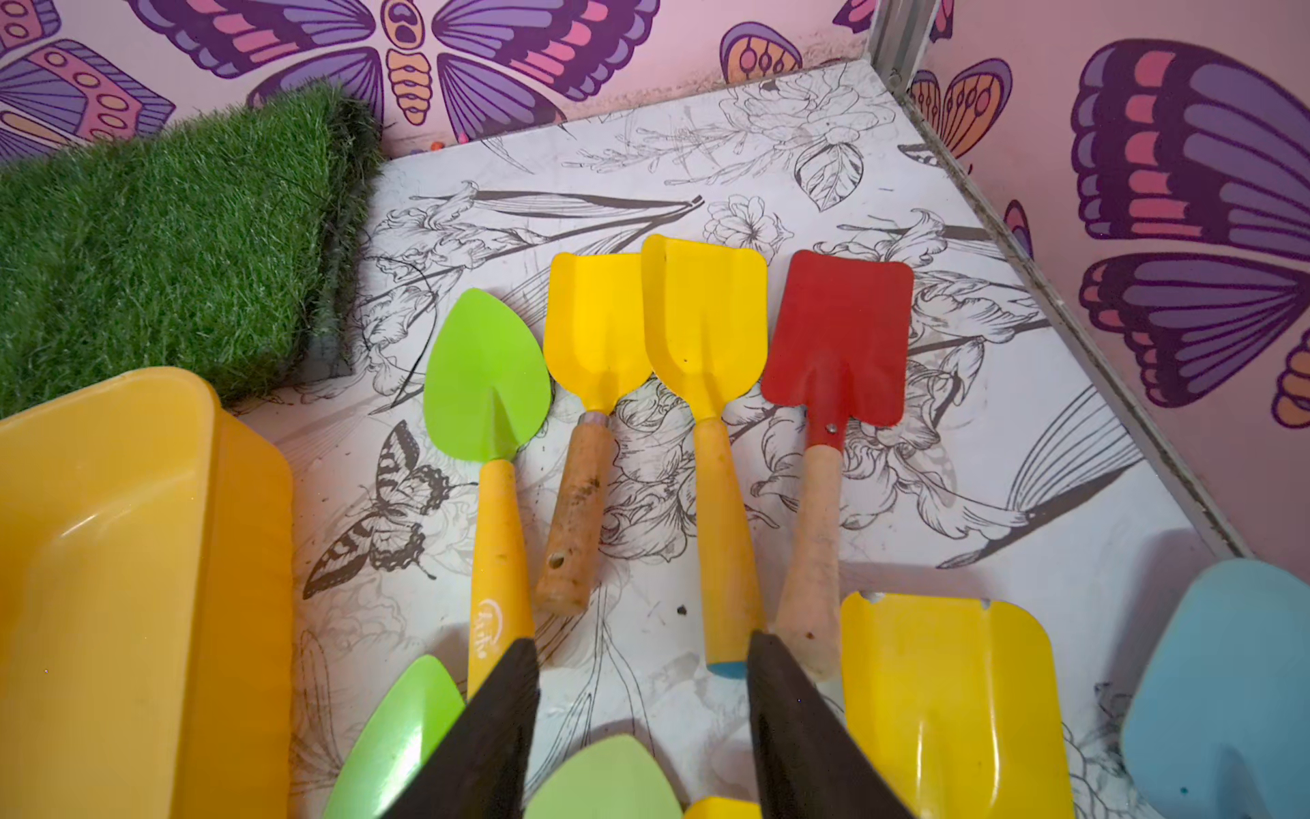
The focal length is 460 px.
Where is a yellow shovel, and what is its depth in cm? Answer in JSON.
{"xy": [703, 282], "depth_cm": 26.0}
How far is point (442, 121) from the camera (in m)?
0.405
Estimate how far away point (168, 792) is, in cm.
13.6
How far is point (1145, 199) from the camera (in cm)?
23.7
